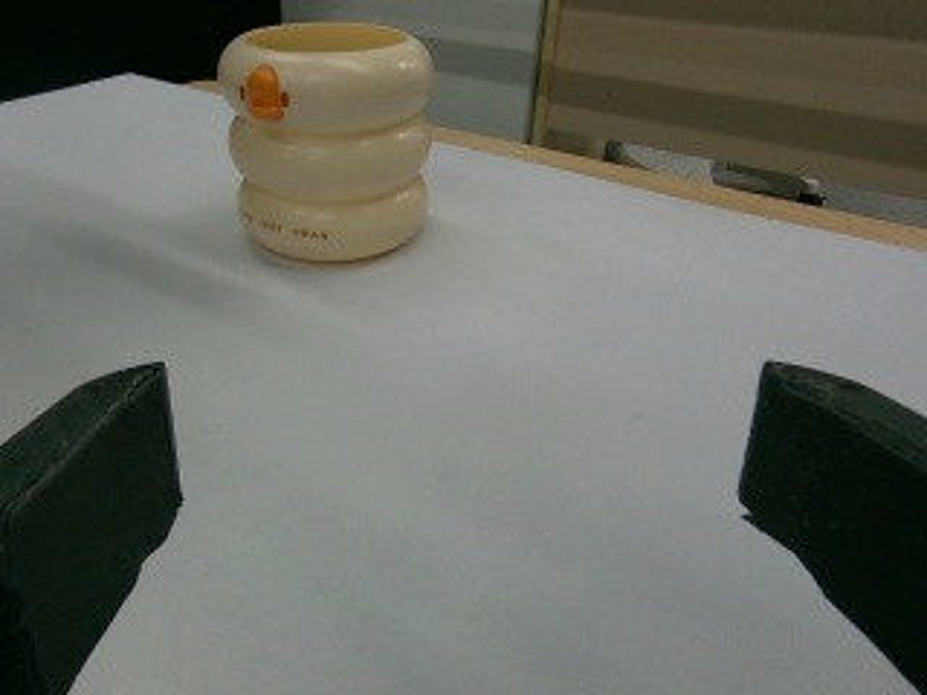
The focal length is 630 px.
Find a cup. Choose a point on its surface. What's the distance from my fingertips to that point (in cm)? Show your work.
Where the fingertips would meet: at (454, 383), depth ≈ 11.2 cm
Cup: at (328, 137), depth ≈ 28.6 cm
Forward = object depth − fingertip depth = 28.6 − 11.2 = 17.4 cm
Right of the fingertips ≈ -4.3 cm
Down from the fingertips ≈ -10.1 cm
Distance = √(forward² + right² + down²) = √(17.4² + (-4.3)² + (-10.1)²) = 20.6 cm
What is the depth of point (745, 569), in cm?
17.9
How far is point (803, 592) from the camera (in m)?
0.173
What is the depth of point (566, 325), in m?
0.281
